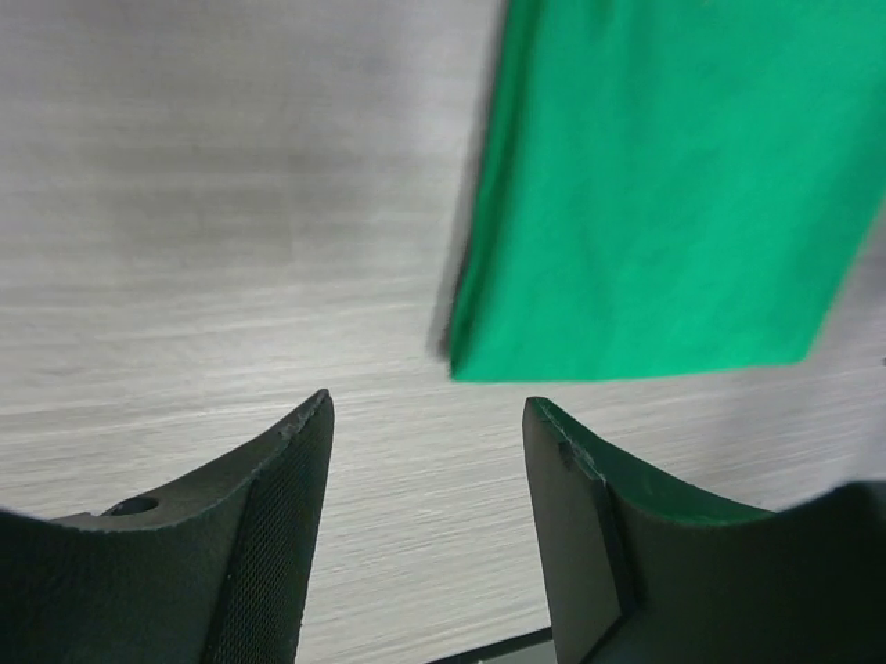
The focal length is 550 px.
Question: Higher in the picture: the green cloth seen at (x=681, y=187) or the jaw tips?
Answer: the green cloth seen at (x=681, y=187)

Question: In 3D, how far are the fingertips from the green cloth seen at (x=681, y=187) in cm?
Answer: 13.2 centimeters

